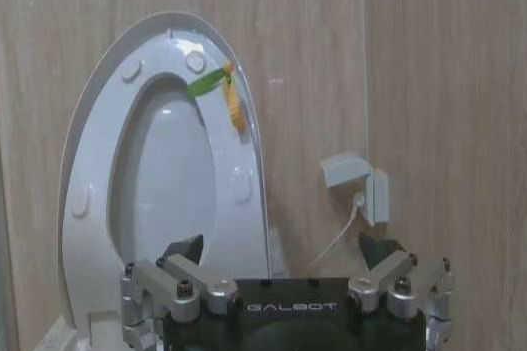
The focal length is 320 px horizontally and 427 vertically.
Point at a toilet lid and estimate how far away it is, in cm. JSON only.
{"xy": [161, 170], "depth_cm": 65.3}
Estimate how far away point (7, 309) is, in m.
0.954
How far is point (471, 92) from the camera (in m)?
0.463
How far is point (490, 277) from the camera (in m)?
0.437
